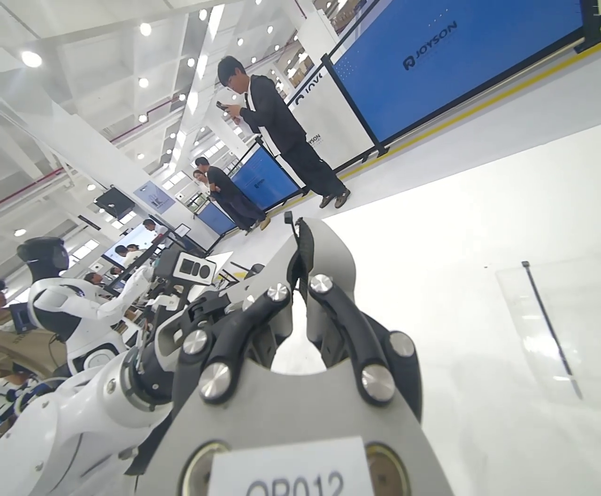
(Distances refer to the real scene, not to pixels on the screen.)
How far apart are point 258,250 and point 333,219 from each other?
2608 millimetres

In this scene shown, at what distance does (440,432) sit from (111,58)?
5983 mm

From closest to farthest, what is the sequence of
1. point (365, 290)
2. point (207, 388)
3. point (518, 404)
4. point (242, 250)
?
point (207, 388)
point (518, 404)
point (365, 290)
point (242, 250)

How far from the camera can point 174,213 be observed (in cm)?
445.2

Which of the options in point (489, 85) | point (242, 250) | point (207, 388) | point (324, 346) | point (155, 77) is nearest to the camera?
point (207, 388)

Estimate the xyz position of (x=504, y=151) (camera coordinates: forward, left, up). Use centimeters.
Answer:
(124.2, -116.3, 51.2)

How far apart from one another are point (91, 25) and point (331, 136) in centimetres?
373.9

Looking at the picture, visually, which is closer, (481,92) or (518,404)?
(518,404)

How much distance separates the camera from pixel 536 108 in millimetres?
1283

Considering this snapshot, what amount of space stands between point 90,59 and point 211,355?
18.664 feet

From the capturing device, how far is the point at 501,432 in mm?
164

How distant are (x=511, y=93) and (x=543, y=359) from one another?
2179mm

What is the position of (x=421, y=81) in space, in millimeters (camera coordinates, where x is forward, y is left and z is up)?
(1822, -1002, 1357)

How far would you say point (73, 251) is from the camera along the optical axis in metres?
4.147

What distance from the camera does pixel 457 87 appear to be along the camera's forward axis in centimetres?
175.2

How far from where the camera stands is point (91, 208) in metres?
4.339

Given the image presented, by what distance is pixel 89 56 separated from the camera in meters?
3.343

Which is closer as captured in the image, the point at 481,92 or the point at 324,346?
the point at 324,346

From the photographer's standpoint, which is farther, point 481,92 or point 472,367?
point 481,92

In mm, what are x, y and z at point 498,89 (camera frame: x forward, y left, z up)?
(1642, -1501, 1158)

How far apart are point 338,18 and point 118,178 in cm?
497.6

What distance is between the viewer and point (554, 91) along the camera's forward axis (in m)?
1.261

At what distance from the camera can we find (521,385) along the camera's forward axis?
0.174 metres
